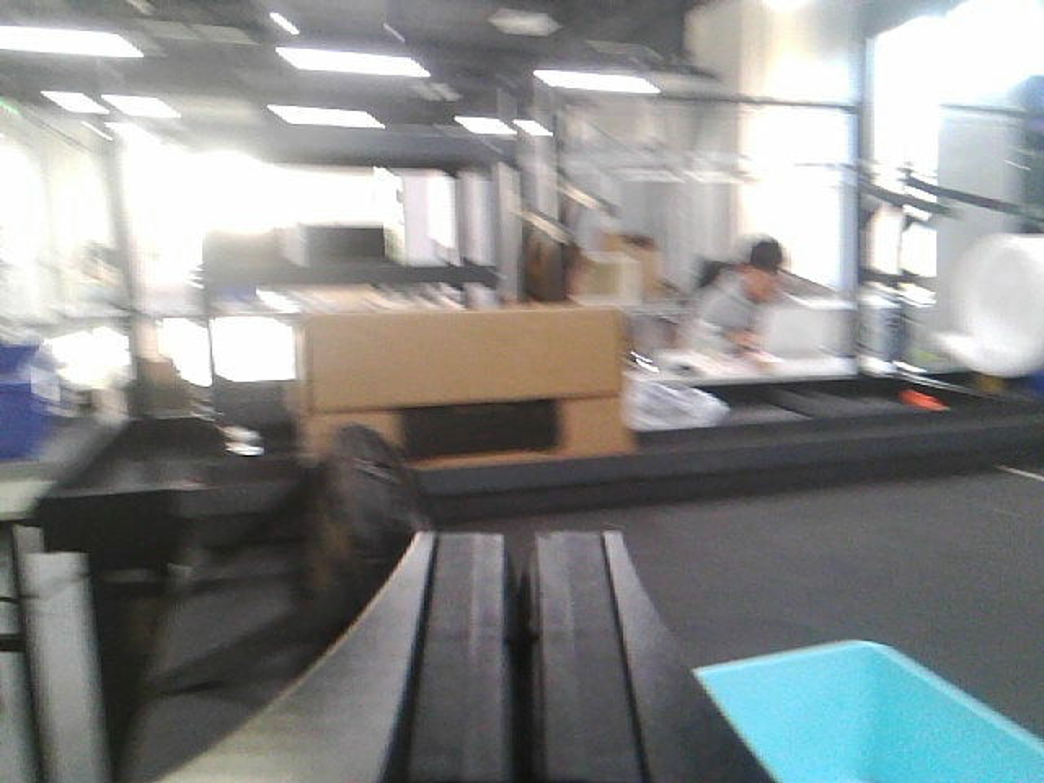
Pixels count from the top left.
Pushing the blue bin @ (x=845, y=710) from its left side in the image, would it travel toward the middle or the edge of the photo? Answer: the edge
Scanning this image right to left, as in Arabic, would you reach the blue bin @ (x=845, y=710) before or after the centre? Answer: before
